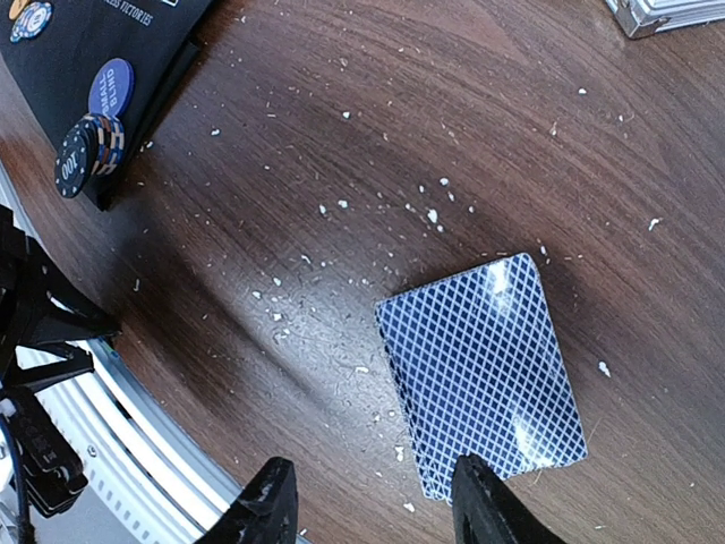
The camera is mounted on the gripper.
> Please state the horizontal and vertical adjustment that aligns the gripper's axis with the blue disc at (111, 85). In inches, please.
left: 6.7 inches and up: 4.8 inches
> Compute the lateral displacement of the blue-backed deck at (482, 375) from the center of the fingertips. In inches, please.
right: 1.6 inches
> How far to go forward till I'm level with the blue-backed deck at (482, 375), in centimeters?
roughly 4.3 centimeters
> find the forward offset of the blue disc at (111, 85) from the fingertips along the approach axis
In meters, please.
roughly 0.163 meters
